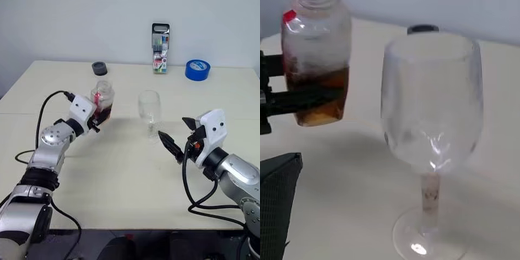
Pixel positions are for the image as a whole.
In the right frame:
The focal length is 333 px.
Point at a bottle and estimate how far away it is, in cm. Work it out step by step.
Position in the image: (317, 52)
Opposite edges: (282, 50), (350, 50)
Size in pixels = 350 - 282 = 68 px
True size ≈ 5.8 cm
Depth = focal length × true size / size in pixels = 333 × 5.8 / 68 = 28.4 cm
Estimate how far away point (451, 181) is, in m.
0.345
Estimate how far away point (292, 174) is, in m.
0.095
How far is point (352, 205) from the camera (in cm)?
32.9
